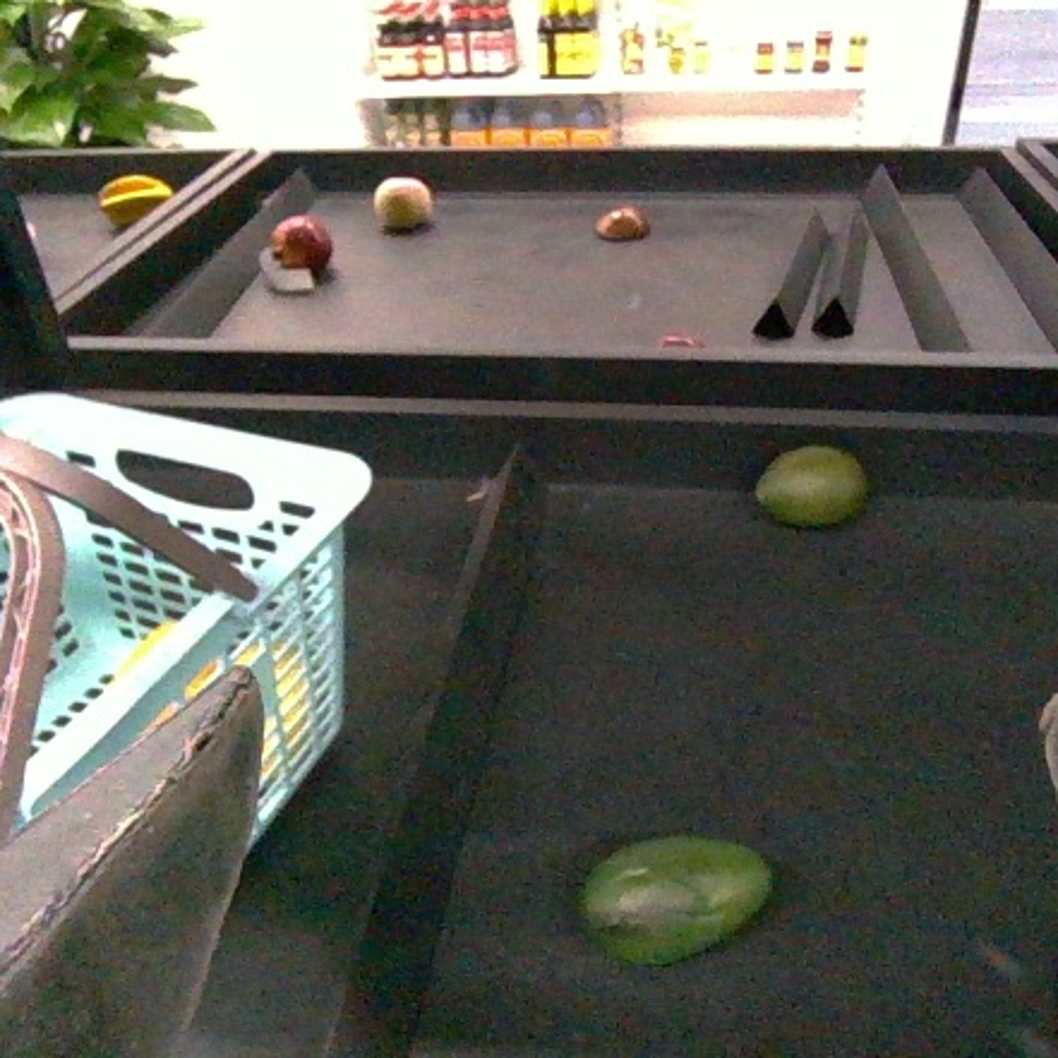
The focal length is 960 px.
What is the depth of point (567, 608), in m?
0.739
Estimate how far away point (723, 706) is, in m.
0.653
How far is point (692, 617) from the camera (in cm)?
72.8
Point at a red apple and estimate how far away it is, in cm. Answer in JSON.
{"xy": [296, 248], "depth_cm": 123.1}
